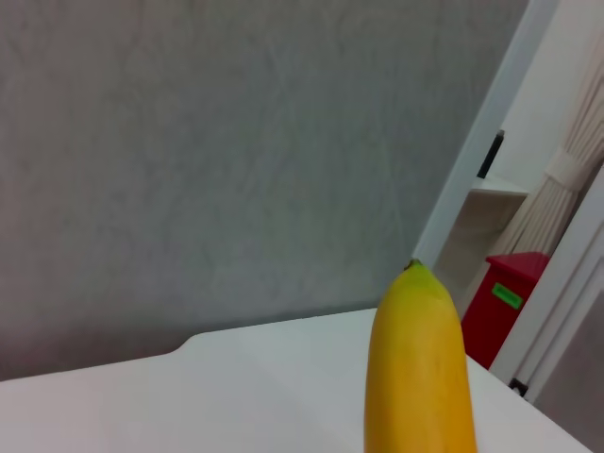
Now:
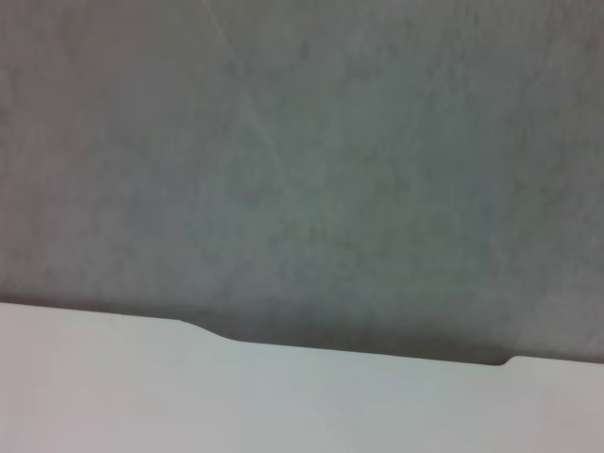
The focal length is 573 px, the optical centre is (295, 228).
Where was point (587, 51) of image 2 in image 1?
[189, 13]
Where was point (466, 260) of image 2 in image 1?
[109, 253]
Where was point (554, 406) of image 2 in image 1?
[220, 387]
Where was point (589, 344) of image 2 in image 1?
[275, 304]
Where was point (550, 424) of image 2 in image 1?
[207, 412]
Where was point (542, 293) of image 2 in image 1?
[210, 267]
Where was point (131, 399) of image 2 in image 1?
out of view
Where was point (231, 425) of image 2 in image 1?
out of view
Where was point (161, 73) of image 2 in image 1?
out of view
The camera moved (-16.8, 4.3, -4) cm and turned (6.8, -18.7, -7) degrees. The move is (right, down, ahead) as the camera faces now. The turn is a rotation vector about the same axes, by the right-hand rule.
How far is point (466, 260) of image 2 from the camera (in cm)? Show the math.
Match in image 1: (109, 253)
Lens distortion: small
With the camera's turn undone = (109, 253) rotated by (-6.8, 18.7, 7) degrees = (295, 308)
Parallax in x = 295 - 466 = -171 px
Pixels from centre = 295 - 295 = 0 px
Depth = (focal length * move right - pixels from centre * move ahead) / parallax = (573 * (-16.8) - 0 * (-4)) / (-171) = (-9626.4 - 0) / (-171) = -9626.4 / (-171) = 56.3 cm
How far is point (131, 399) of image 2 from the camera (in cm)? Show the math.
Match in image 1: out of view, so can't triangulate
Depth: about 38.6 cm
